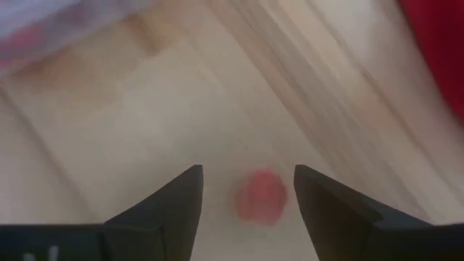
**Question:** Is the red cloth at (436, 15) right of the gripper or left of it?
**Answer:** The red cloth at (436, 15)? right.

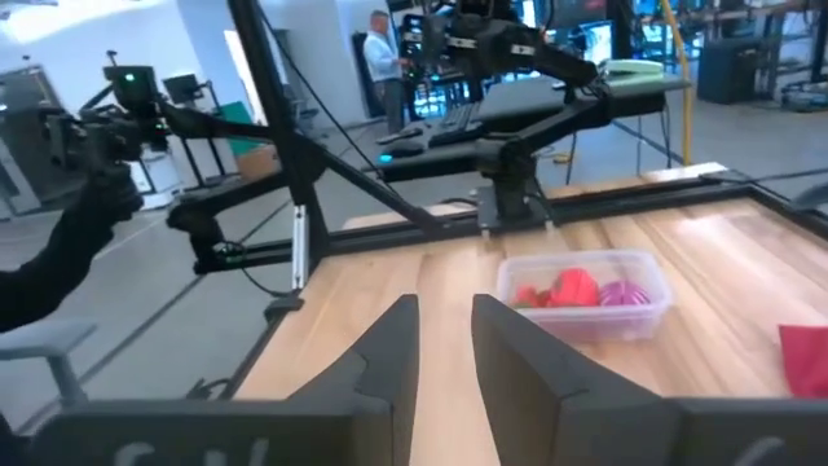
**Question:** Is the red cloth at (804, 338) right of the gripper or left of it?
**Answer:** The red cloth at (804, 338)? right.

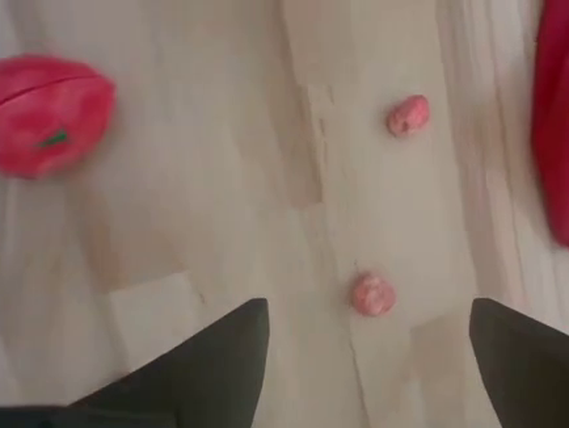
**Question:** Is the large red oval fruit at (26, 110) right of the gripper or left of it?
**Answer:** The large red oval fruit at (26, 110)? left.

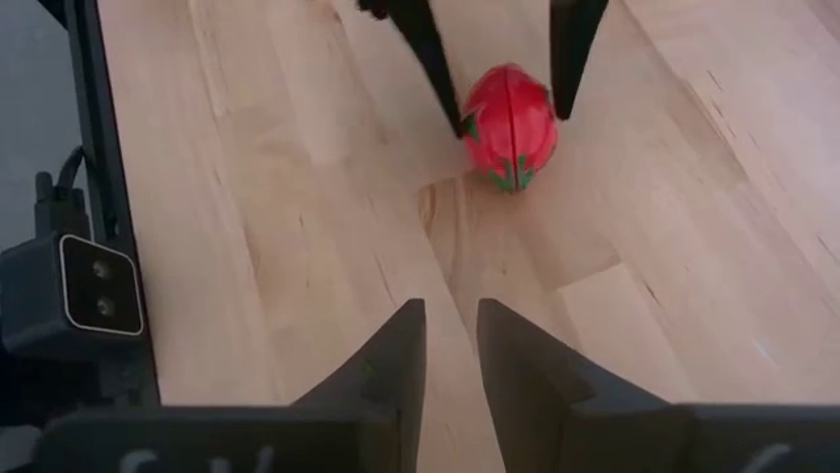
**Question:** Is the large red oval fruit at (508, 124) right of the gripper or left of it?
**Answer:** The large red oval fruit at (508, 124)? right.

